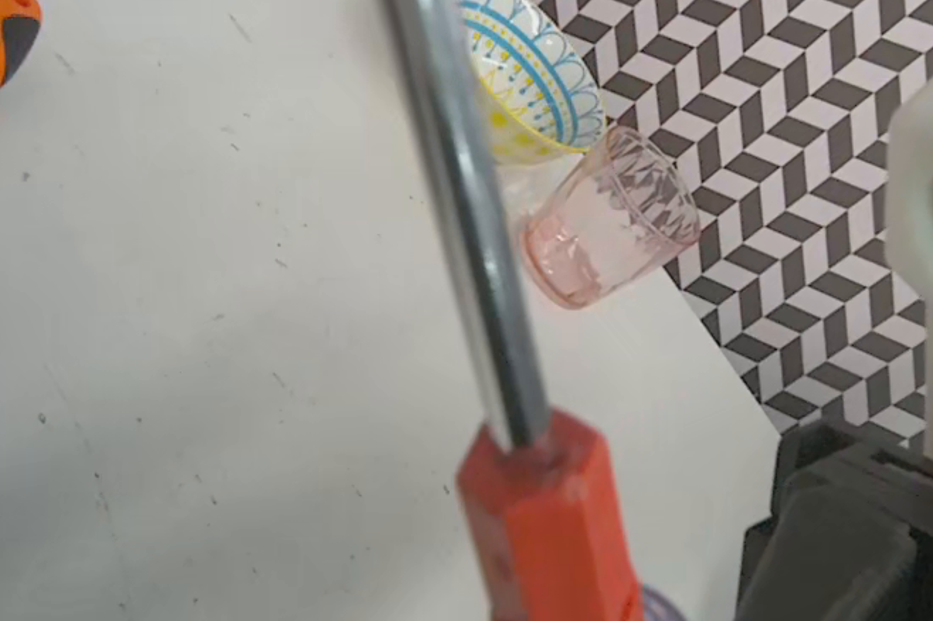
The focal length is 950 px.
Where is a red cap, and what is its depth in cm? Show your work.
Location: (538, 496)
Edge pixels: (489, 596), (630, 561)
Size in pixels = √((630 - 489)² + (596 - 561)²) = 145 px
True size ≈ 1.1 cm
Distance = focal length × true size / size in pixels = 950 × 1.1 / 145 = 7.2 cm
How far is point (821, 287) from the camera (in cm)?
68.2
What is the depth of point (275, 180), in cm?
41.6
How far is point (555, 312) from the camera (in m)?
0.532
